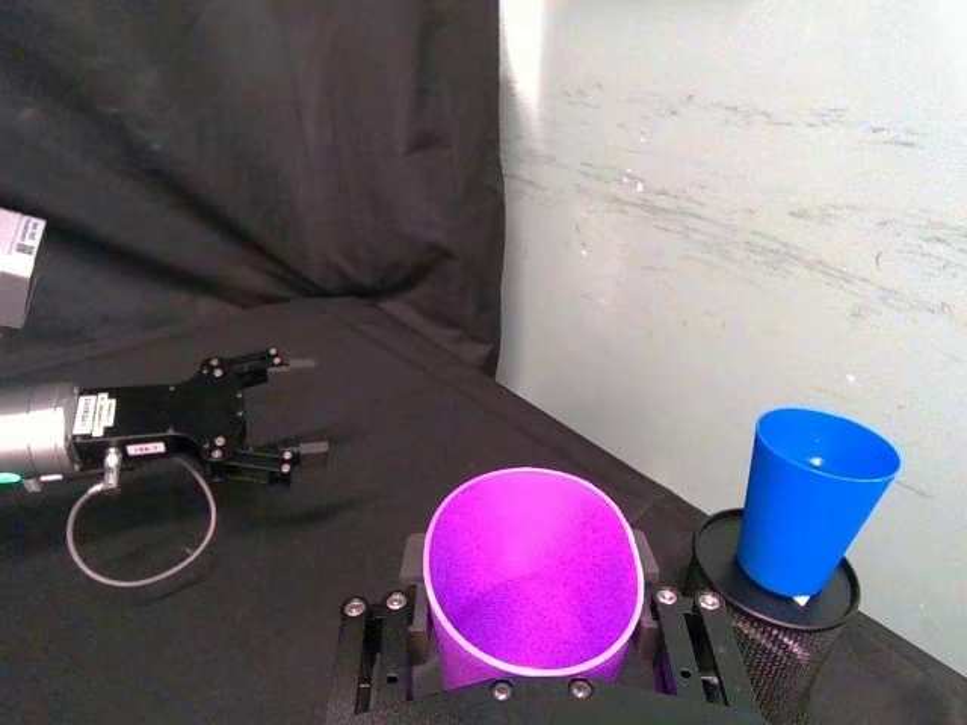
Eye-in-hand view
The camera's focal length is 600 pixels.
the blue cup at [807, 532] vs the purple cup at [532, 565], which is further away The blue cup
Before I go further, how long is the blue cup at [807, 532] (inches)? 3.7 inches
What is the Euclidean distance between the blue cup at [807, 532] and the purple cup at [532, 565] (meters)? 0.174 meters
